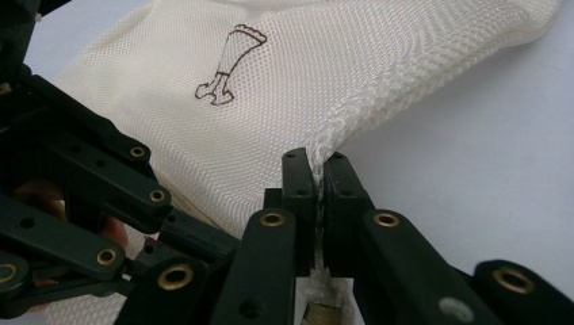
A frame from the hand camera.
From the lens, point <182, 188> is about 19.3 cm away.
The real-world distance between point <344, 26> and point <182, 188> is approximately 15.7 cm.
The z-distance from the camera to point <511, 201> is 14.7 cm.
